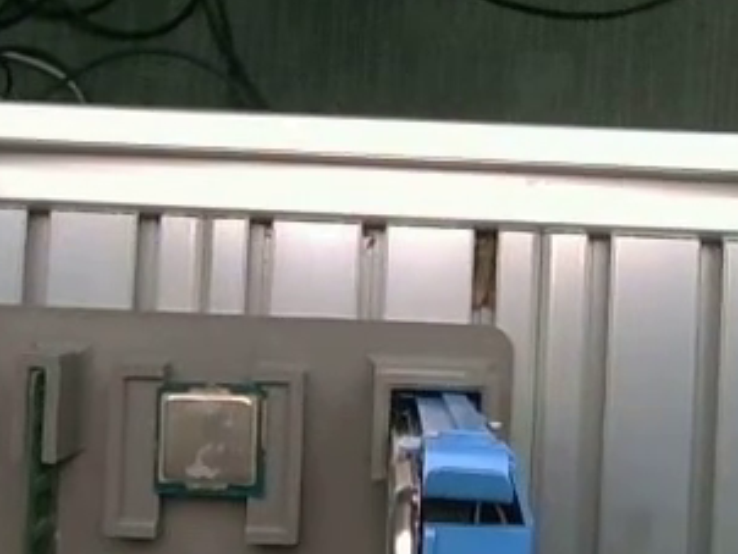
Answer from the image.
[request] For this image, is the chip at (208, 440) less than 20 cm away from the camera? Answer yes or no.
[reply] no
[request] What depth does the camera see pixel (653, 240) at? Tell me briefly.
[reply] 34.0 cm from the camera.
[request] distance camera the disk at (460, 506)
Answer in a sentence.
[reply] I'd estimate 18.4 cm.
